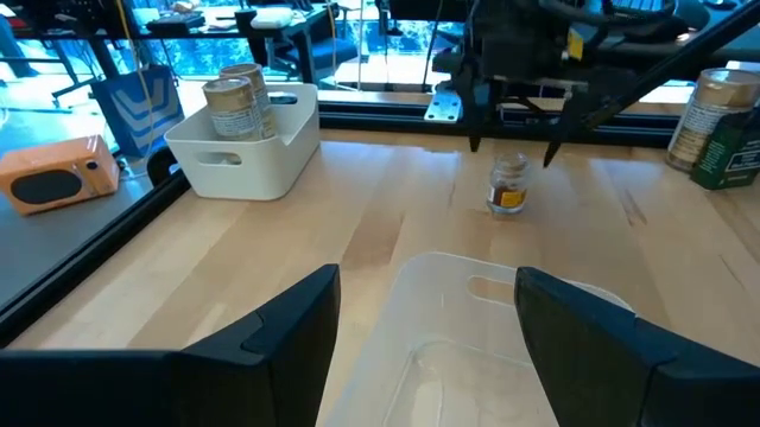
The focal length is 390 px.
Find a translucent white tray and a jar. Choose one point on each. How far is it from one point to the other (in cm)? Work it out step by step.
Translucent white tray: at (444, 373), depth ~ 27.7 cm
Jar: at (507, 190), depth ~ 40.7 cm
Difference across the image ~ 16.6 cm
Depth difference = 40.7 - 27.7 = 13.0 cm
Straight-line distance = sqrt(difference across the image**2 + depth difference**2) = sqrt(16.6**2 + 13.0**2) = 21.1 cm
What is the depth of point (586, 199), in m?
0.437
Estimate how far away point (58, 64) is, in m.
3.481
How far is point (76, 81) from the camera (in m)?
3.415
